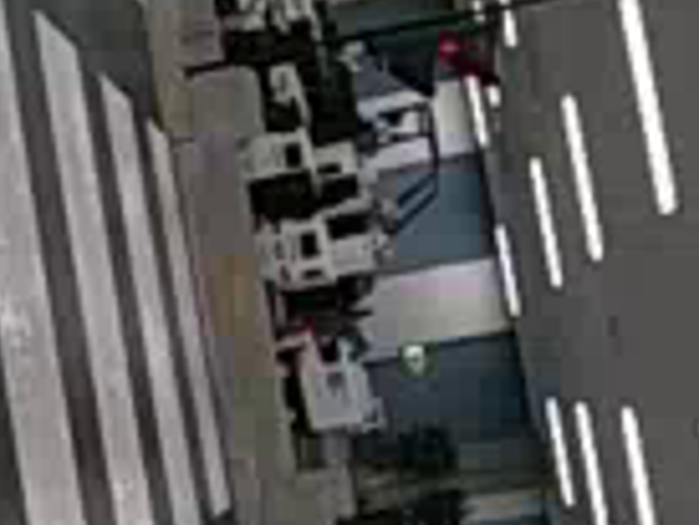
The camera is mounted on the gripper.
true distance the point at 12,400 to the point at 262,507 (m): 3.65
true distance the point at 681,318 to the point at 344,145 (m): 4.38
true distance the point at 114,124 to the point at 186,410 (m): 1.51
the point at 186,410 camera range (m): 5.71
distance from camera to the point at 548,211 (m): 10.72
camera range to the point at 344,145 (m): 10.53
